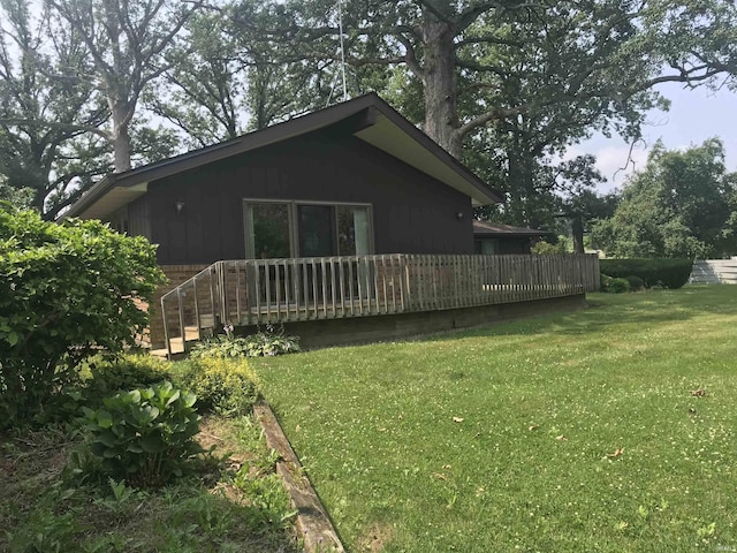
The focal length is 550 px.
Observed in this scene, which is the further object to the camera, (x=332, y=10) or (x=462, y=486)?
(x=332, y=10)

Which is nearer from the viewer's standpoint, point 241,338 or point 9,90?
point 241,338

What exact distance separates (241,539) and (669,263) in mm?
25306

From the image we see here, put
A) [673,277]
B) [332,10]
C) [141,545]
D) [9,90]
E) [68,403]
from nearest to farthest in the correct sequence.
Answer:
[141,545] → [68,403] → [332,10] → [673,277] → [9,90]

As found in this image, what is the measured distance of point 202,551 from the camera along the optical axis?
262 cm

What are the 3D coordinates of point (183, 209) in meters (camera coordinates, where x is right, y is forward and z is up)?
(-3.33, 9.90, 1.21)

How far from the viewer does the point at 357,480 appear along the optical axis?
11.5ft

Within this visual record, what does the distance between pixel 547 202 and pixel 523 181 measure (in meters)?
2.38

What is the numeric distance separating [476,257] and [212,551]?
9266mm

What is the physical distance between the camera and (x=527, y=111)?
19078 millimetres

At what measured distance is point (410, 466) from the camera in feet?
12.1

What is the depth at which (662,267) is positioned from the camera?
23828 millimetres

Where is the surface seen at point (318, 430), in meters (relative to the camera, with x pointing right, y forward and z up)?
(-0.40, 4.42, -1.24)

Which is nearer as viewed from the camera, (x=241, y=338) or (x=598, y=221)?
(x=241, y=338)

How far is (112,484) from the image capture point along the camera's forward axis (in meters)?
3.15

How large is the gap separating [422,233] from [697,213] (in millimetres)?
39592

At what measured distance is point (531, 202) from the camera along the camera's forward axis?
28.9 meters

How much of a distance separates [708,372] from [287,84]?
25958mm

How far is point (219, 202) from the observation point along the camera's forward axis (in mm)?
10227

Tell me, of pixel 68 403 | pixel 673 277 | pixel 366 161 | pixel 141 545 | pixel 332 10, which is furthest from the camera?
pixel 673 277

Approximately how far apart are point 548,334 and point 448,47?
1352 centimetres

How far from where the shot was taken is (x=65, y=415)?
436 centimetres

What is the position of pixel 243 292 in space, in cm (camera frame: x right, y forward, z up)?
(-202, 886, -25)
